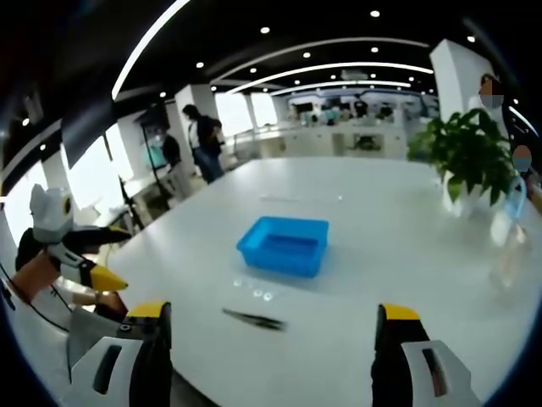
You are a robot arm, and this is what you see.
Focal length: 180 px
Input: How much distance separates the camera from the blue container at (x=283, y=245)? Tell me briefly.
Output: Its depth is about 0.416 meters.
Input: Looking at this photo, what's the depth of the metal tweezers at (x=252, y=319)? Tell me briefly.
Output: It's roughly 0.270 meters from the lens.
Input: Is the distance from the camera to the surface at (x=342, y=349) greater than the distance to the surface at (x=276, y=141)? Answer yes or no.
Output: No.
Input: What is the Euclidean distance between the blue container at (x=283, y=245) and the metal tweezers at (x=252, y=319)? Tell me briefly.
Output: Close to 0.190 meters.
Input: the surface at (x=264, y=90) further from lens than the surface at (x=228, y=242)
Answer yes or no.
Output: Yes.
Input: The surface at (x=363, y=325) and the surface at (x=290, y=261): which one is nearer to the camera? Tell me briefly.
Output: That would be the surface at (x=363, y=325).
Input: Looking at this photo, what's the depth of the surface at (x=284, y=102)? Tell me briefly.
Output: It's 4.513 meters away.
